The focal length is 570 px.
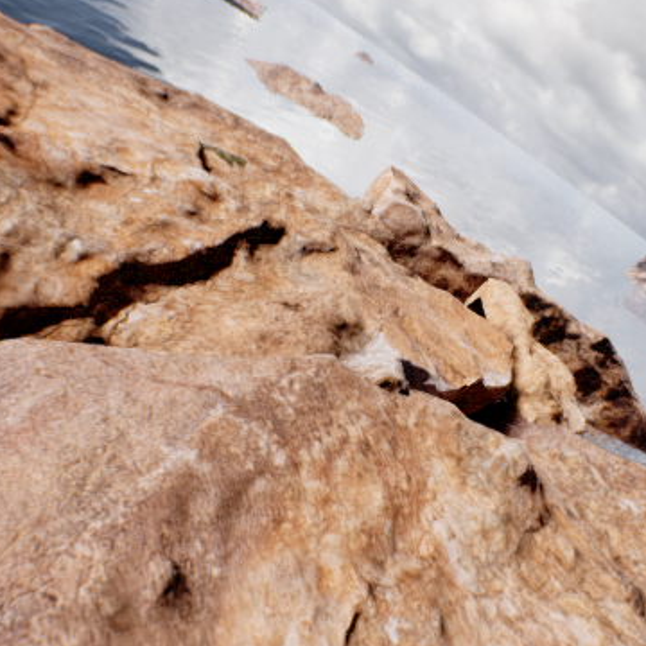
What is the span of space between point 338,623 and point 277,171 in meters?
51.0

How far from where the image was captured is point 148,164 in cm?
3881

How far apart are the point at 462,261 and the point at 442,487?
4210 cm

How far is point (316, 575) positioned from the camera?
19482 mm

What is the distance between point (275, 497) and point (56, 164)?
2319cm

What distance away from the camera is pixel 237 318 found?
31728 millimetres

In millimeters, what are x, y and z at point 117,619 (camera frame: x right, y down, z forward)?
(-4873, 7289, 15207)

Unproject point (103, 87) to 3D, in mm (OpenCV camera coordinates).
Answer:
(-15669, -17362, 45536)

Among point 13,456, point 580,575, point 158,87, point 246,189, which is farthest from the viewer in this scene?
point 158,87

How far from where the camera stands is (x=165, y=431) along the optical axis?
67.6ft

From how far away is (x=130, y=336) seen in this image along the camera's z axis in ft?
94.5

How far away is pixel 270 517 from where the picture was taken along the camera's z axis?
1987 cm

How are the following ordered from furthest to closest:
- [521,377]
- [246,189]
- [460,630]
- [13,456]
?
1. [521,377]
2. [246,189]
3. [460,630]
4. [13,456]

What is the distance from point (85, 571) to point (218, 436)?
6.11 metres

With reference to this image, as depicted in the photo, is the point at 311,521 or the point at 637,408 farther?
the point at 637,408

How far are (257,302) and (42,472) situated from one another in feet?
54.3

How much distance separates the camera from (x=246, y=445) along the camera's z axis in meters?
21.3

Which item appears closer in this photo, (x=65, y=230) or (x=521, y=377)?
(x=65, y=230)

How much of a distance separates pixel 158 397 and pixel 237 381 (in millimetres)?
3142

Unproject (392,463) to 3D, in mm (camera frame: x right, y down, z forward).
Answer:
(3252, 6385, 25866)

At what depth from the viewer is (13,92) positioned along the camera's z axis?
1427 inches

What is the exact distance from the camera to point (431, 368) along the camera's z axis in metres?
36.6

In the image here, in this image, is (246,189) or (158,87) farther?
(158,87)
